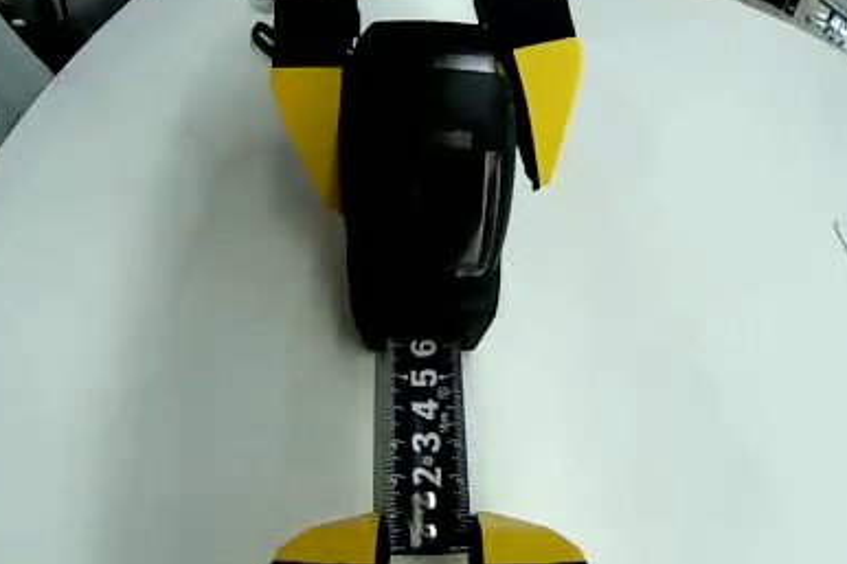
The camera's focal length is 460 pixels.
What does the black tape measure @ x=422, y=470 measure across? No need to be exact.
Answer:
roughly 24 millimeters
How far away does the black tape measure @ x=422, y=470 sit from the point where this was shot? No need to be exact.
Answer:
Roughly 124 millimeters from the viewpoint.
